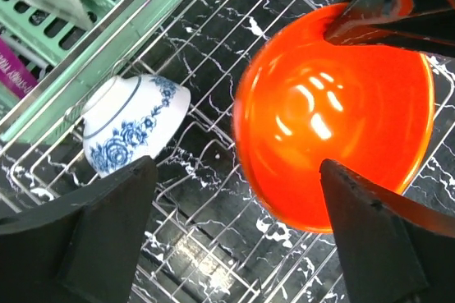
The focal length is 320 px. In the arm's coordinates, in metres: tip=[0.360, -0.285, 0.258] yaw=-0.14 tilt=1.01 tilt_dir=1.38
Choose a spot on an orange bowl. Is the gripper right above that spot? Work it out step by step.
Orange bowl: at (316, 101)
Where the gripper would land: (239, 162)
Gap right in the image ≈ 0.046 m
Gap up in the image ≈ 0.037 m
Image right, in the arm's axes = (cos(yaw), sin(yaw)) = (cos(-0.14), sin(-0.14)) = (0.990, -0.140)
Image up, in the arm's axes = (-sin(yaw), cos(yaw)) = (0.140, 0.990)
Move = gap right * image right + gap up * image up = 0.046 * (0.990, -0.140) + 0.037 * (0.140, 0.990) = (0.051, 0.030) m
Goal = tip + move = (0.360, -0.285) + (0.051, 0.030) = (0.411, -0.255) m
Distance to move = sqrt(0.051^2 + 0.030^2) = 0.059 m
Lined up (within 0.02 m)? 0.059 >= 0.02, so no
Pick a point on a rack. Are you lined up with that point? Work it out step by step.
Rack: at (218, 255)
Where the gripper would land: (239, 162)
Gap right in the image ≈ -0.004 m
Gap up in the image ≈ -0.106 m
Image right, in the arm's axes = (cos(yaw), sin(yaw)) = (cos(-0.14), sin(-0.14)) = (0.990, -0.140)
Image up, in the arm's axes = (-sin(yaw), cos(yaw)) = (0.140, 0.990)
Move = gap right * image right + gap up * image up = -0.004 * (0.990, -0.140) + (-0.106) * (0.140, 0.990) = (-0.019, -0.104) m
Goal = tip + move = (0.360, -0.285) + (-0.019, -0.104) = (0.341, -0.389) m
Distance to move = sqrt((-0.019)^2 + (-0.104)^2) = 0.106 m
Lined up (within 0.02 m)? 0.106 >= 0.02, so no
